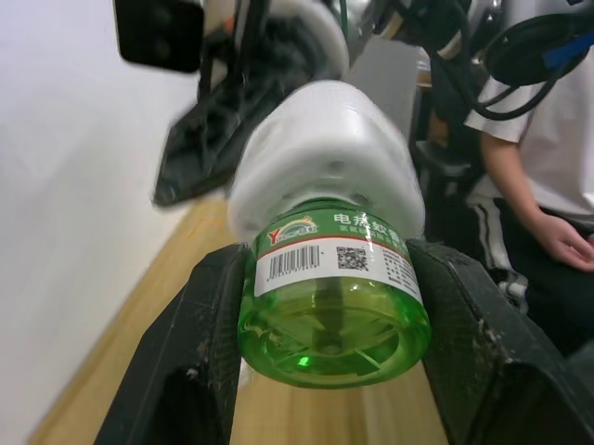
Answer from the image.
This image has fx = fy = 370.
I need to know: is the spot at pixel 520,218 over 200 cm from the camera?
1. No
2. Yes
1
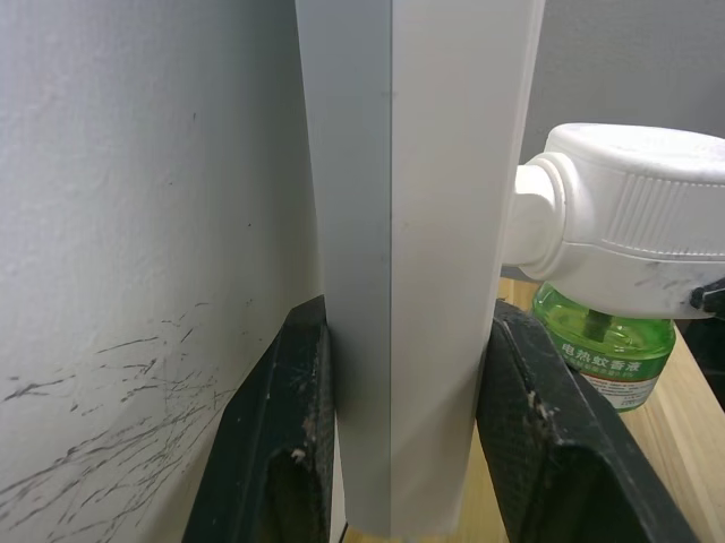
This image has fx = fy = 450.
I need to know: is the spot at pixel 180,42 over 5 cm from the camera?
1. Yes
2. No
1
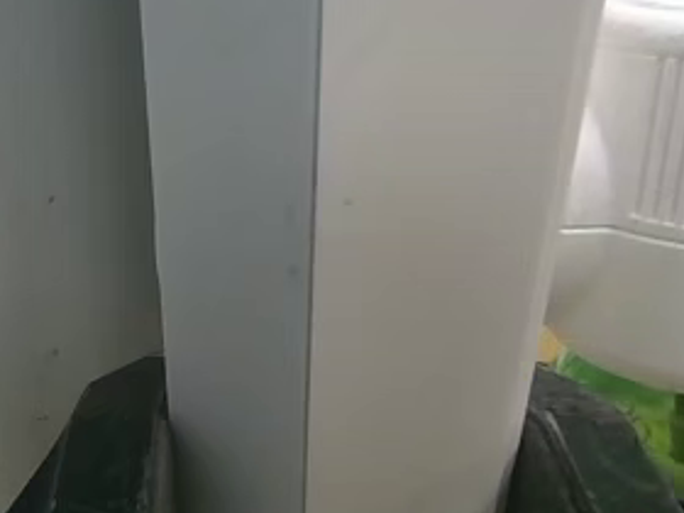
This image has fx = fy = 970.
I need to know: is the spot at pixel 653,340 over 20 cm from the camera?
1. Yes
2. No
2
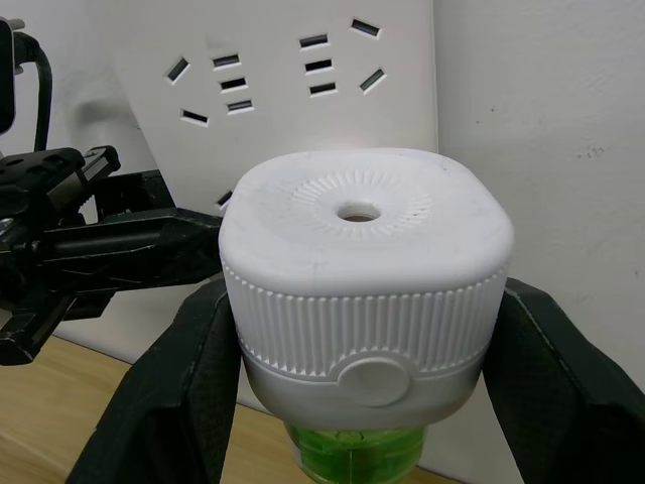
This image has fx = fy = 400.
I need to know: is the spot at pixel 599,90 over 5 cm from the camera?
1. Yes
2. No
1
